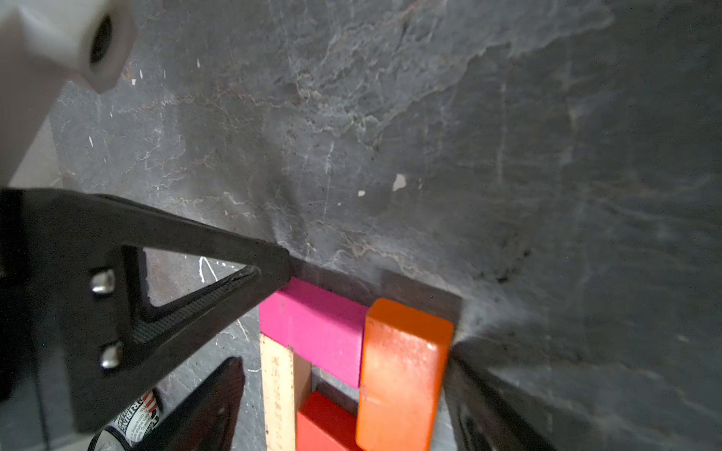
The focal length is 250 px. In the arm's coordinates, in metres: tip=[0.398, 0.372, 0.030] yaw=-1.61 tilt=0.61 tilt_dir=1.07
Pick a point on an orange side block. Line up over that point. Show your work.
Orange side block: at (402, 362)
Spot straight below the gripper: (356, 360)
Offset right in the picture ≈ 0.019 m
Offset up in the picture ≈ 0.007 m
Picture right, in the arm's axes = (cos(yaw), sin(yaw)) = (cos(-1.61), sin(-1.61)) = (-0.039, -0.999)
Picture up, in the arm's axes = (-sin(yaw), cos(yaw)) = (0.999, -0.039)
Move = offset right · picture right + offset up · picture up = 0.019 · (-0.039, -0.999) + 0.007 · (0.999, -0.039) = (0.006, -0.019) m
Target = tip + move = (0.398, 0.372) + (0.006, -0.019) = (0.404, 0.353) m
Distance to move = √(0.006² + (-0.019)²) = 0.01992 m
Lined up before the move (within 0.02 m)? 0.01992 < 0.02, so yes
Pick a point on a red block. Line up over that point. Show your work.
Red block: at (324, 421)
Spot straight below the gripper: (356, 360)
Offset right in the picture ≈ -0.021 m
Offset up in the picture ≈ -0.046 m
Picture right, in the arm's axes = (cos(yaw), sin(yaw)) = (cos(-1.61), sin(-1.61)) = (-0.039, -0.999)
Picture up, in the arm's axes = (-sin(yaw), cos(yaw)) = (0.999, -0.039)
Move = offset right · picture right + offset up · picture up = -0.021 · (-0.039, -0.999) + (-0.046) · (0.999, -0.039) = (-0.045, 0.023) m
Target = tip + move = (0.398, 0.372) + (-0.045, 0.023) = (0.353, 0.395) m
Distance to move = √((-0.045)² + 0.023²) = 0.051 m
Lined up before the move (within 0.02 m)? 0.051 ≥ 0.02, so no
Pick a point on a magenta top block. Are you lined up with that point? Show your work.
Magenta top block: at (312, 324)
Spot straight below the gripper: (356, 360)
Offset right in the picture ≈ -0.022 m
Offset up in the picture ≈ 0.007 m
Picture right, in the arm's axes = (cos(yaw), sin(yaw)) = (cos(-1.61), sin(-1.61)) = (-0.039, -0.999)
Picture up, in the arm's axes = (-sin(yaw), cos(yaw)) = (0.999, -0.039)
Move = offset right · picture right + offset up · picture up = -0.022 · (-0.039, -0.999) + 0.007 · (0.999, -0.039) = (0.008, 0.022) m
Target = tip + move = (0.398, 0.372) + (0.008, 0.022) = (0.406, 0.394) m
Distance to move = √(0.008² + 0.022²) = 0.023 m
Lined up (within 0.02 m)? 0.023 ≥ 0.02, so no
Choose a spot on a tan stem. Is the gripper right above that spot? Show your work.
Tan stem: at (275, 391)
Spot straight below the gripper: (356, 360)
Offset right in the picture ≈ -0.051 m
Offset up in the picture ≈ -0.040 m
Picture right, in the arm's axes = (cos(yaw), sin(yaw)) = (cos(-1.61), sin(-1.61)) = (-0.039, -0.999)
Picture up, in the arm's axes = (-sin(yaw), cos(yaw)) = (0.999, -0.039)
Move = offset right · picture right + offset up · picture up = -0.051 · (-0.039, -0.999) + (-0.040) · (0.999, -0.039) = (-0.038, 0.053) m
Target = tip + move = (0.398, 0.372) + (-0.038, 0.053) = (0.360, 0.425) m
Distance to move = √((-0.038)² + 0.053²) = 0.065 m
Lined up (within 0.02 m)? 0.065 ≥ 0.02, so no
